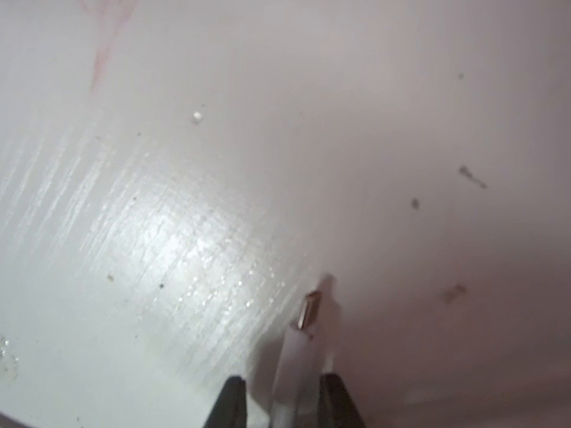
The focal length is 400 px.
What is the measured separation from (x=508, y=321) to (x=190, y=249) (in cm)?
7.6

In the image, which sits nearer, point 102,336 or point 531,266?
point 531,266

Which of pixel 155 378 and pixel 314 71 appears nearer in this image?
pixel 314 71

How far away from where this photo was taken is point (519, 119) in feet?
0.271

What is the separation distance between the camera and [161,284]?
0.345 ft

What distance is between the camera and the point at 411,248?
9.2 cm

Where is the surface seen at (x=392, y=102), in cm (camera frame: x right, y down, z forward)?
(2.3, -2.3, 8.6)

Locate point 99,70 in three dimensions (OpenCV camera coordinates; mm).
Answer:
(-47, -34, 95)

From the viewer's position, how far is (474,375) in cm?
9.6

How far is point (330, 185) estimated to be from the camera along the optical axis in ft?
0.302

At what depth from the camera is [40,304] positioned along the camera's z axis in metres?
0.113

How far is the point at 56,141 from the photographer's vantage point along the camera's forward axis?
0.102 meters

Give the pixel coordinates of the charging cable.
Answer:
(284, 405)

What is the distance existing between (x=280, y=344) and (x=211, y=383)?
0.88 inches

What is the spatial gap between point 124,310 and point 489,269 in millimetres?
91

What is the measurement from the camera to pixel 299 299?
100 mm

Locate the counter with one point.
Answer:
(514,72)

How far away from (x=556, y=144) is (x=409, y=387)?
0.061 m

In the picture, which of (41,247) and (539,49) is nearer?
(539,49)
